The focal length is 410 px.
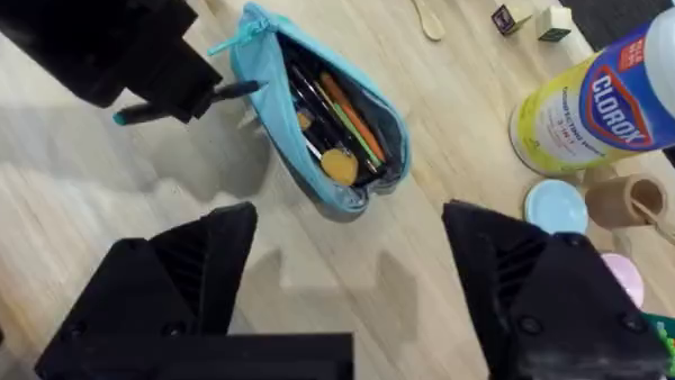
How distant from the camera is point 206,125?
43.4 cm

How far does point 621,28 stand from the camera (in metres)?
1.685

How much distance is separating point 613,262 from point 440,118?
0.268 m

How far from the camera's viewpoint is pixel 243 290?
416 mm

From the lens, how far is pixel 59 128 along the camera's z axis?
409 millimetres

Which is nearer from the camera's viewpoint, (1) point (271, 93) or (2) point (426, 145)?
(1) point (271, 93)

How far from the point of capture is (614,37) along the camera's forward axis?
1674 mm

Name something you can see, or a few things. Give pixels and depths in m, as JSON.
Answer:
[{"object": "small round light-blue lid", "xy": [556, 205], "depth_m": 0.478}, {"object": "brown cup", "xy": [628, 198], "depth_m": 0.445}, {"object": "turquoise pencil pouch", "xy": [318, 121], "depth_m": 0.424}, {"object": "yellow Clorox tub", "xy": [595, 106], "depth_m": 0.364}, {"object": "wooden spoon", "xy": [425, 14], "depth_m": 0.498}]

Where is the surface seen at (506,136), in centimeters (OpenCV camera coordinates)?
(20.5, -6.5, 49.4)

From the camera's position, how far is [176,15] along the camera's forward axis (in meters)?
0.194

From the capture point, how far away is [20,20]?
0.172m

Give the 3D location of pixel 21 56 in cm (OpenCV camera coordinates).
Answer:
(-31.2, -13.2, 41.2)

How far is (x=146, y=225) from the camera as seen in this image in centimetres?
40.9

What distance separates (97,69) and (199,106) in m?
0.066

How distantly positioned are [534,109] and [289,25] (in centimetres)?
27.8

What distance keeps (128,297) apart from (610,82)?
39.0 cm

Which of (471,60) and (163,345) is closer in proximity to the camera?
(163,345)

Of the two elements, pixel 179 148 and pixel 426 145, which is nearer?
pixel 179 148
